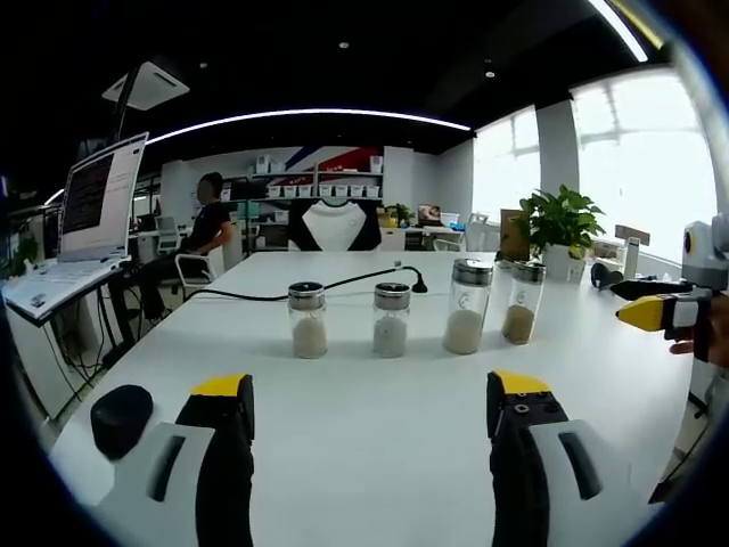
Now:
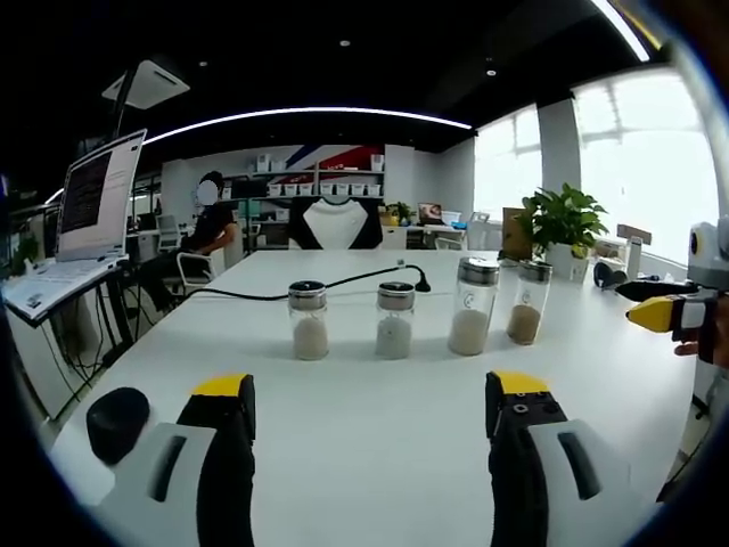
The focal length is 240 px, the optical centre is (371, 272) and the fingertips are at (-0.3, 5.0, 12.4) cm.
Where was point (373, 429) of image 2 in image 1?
[367, 425]
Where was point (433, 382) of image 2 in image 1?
[428, 380]
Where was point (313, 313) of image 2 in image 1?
[312, 314]
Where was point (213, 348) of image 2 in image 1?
[214, 347]
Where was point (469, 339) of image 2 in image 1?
[464, 338]
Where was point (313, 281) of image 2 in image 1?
[312, 282]
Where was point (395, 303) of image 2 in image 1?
[391, 303]
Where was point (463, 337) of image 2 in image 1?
[457, 337]
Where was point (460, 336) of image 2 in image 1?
[455, 336]
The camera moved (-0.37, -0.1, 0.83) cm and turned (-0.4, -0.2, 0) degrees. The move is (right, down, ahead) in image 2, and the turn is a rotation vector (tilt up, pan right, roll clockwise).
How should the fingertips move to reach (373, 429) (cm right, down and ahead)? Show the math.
Match in image 1: (367, 425)
Lens distortion: too large to triangulate
Estimated depth ~ 17.8 cm
Right of the camera ~ 0.1 cm
Down from the camera ~ 13.8 cm
From the fingertips = (right, down, depth) - fingertips = (0.1, 13.8, 17.8) - (-0.3, 5.0, 12.4) = (0.4, 8.8, 5.4) cm
Between the fingers? no
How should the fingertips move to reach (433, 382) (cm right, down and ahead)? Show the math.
Match in image 1: (428, 380)
Lens distortion: small
Corrected for the turn = (428, 380) rotated by (0.4, 0.2, 0) degrees = (429, 378)
Disparity in x = 429 - 433 = -4 px, too small to triangulate
Estimated depth ~ 24.3 cm
Right of the camera ~ 6.9 cm
Down from the camera ~ 12.4 cm
From the fingertips = (right, down, depth) - fingertips = (6.9, 12.4, 24.3) - (-0.3, 5.0, 12.4) = (7.2, 7.4, 11.9) cm
Between the fingers? no
